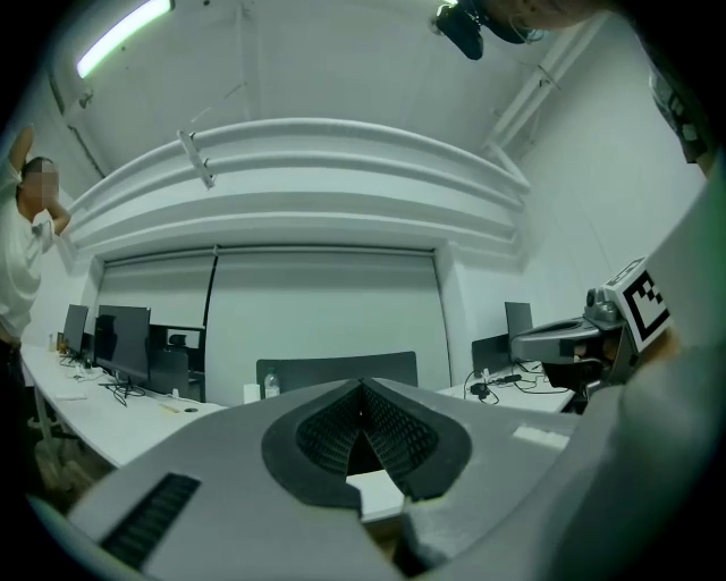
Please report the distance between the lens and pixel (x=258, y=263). Roughly 1117 mm from the viewpoint.
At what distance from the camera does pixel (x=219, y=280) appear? The depth is 1025 mm.
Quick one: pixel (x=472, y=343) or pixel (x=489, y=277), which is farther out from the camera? Pixel (x=489, y=277).
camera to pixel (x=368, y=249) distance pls I'd estimate 1286 mm.
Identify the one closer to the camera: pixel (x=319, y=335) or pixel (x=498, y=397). Pretty sure it's pixel (x=498, y=397).
